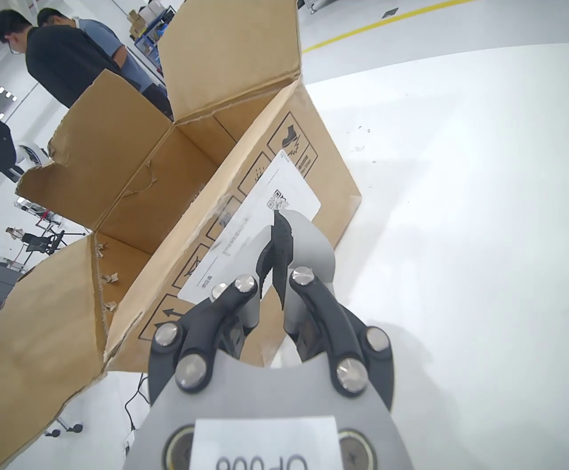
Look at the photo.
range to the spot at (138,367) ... 5.4 inches
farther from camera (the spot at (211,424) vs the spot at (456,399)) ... the spot at (456,399)
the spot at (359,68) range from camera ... 59.0 inches
